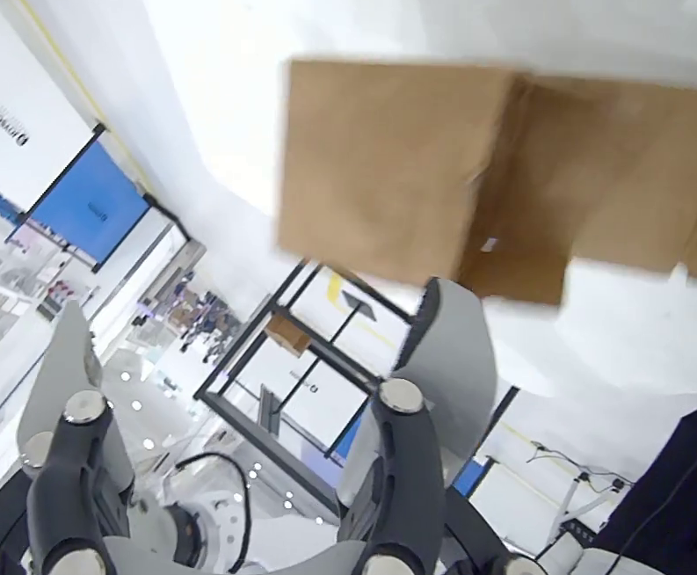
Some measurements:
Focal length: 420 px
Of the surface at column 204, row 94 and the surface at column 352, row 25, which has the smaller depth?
The surface at column 352, row 25.
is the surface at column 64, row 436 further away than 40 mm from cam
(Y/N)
Y.
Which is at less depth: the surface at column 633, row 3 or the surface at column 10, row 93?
The surface at column 633, row 3.
